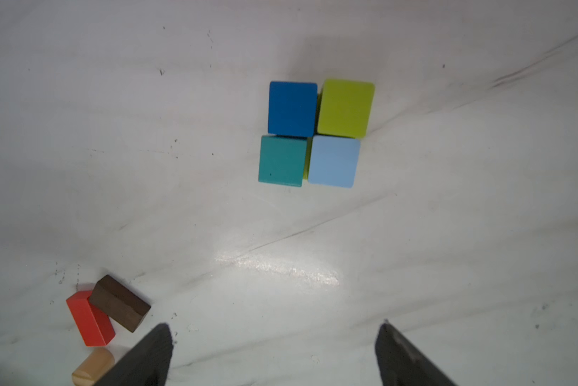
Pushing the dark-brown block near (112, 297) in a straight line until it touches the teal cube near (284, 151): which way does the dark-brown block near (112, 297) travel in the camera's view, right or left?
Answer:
right
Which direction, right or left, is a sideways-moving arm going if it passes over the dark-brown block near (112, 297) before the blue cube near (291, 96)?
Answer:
right
